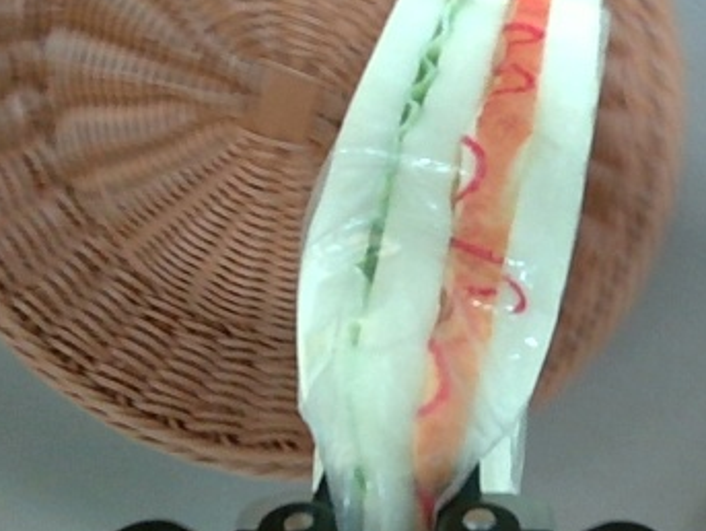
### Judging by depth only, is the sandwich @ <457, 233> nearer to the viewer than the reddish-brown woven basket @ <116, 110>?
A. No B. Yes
B

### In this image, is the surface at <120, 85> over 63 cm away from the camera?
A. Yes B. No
B

